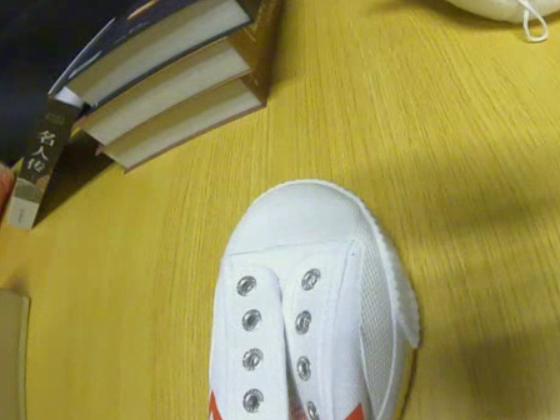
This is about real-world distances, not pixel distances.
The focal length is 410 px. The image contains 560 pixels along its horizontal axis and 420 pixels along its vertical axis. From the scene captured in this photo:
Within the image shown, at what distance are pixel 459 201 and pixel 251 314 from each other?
0.120 metres

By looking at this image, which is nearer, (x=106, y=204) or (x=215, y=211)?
(x=215, y=211)

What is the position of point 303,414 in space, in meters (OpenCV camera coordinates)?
(0.006, 0.083, 0.130)

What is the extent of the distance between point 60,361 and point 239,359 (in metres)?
0.267

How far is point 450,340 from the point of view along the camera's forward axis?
6.17 inches

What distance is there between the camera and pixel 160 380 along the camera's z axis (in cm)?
23.4

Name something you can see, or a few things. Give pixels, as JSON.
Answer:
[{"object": "white canvas shoe", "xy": [309, 326]}]

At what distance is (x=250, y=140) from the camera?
1.037ft

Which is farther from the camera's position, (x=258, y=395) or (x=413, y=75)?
(x=413, y=75)

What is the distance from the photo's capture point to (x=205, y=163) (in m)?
0.332

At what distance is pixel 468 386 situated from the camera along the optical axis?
0.462ft

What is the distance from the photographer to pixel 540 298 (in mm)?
145

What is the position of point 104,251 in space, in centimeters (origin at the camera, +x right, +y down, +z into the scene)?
(-16.0, 3.5, 34.9)

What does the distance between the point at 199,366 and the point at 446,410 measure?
145 millimetres

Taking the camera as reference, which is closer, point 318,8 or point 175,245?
point 175,245

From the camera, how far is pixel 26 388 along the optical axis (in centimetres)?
33.7

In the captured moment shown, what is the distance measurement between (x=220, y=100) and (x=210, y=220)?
0.394ft

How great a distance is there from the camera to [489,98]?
0.732 ft
